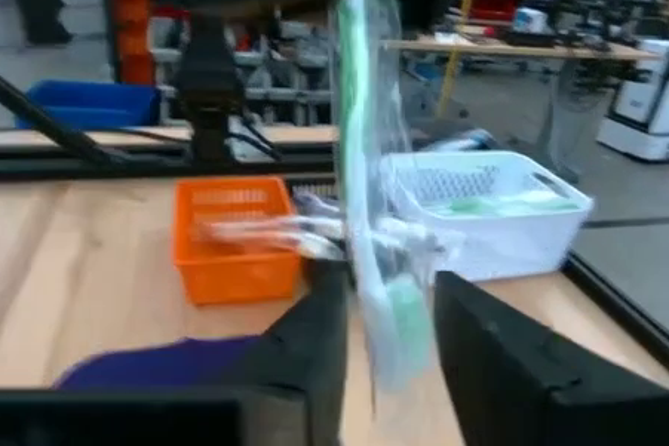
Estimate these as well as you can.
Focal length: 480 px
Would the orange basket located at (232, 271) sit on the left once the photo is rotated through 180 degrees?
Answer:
no
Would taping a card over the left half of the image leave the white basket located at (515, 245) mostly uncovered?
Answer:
yes
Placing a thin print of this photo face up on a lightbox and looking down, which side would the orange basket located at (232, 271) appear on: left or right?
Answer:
left
